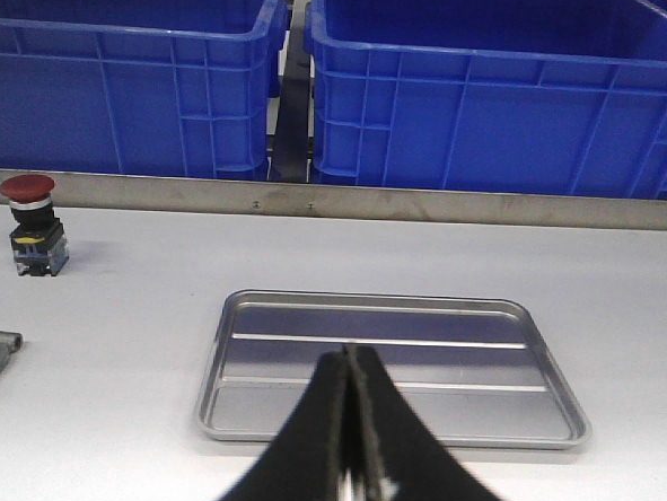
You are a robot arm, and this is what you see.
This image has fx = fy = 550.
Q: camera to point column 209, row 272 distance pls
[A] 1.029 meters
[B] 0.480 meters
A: B
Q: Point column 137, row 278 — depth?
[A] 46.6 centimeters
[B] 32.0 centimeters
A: A
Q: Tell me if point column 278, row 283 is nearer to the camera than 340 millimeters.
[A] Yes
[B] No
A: B
